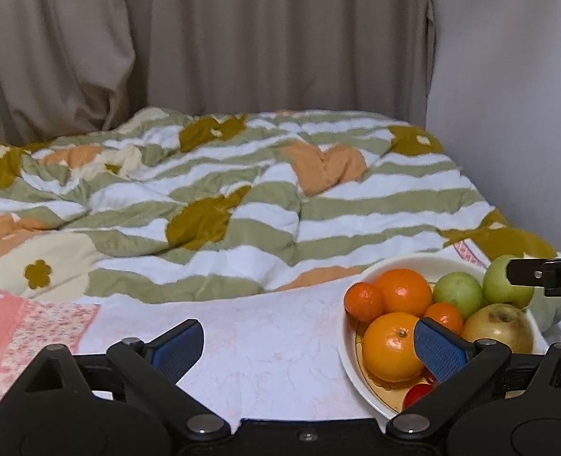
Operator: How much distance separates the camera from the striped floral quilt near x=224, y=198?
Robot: about 78.4 cm
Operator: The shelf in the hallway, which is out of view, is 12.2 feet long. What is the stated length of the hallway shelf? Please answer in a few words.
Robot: 12.2 feet
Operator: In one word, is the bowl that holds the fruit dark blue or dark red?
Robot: White
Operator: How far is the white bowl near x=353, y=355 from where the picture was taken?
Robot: about 27.4 cm
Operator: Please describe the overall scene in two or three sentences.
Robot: A bowl of round orange, red and green fruit rests on a white surface near a gripper with blue pads. Behind it lies a bed cover with green and white stripes and floral shapes. Greyish-brown curtains hang in the background.
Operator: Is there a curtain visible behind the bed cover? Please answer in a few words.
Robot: Yes, there is.
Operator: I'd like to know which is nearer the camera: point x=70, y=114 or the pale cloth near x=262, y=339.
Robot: the pale cloth near x=262, y=339
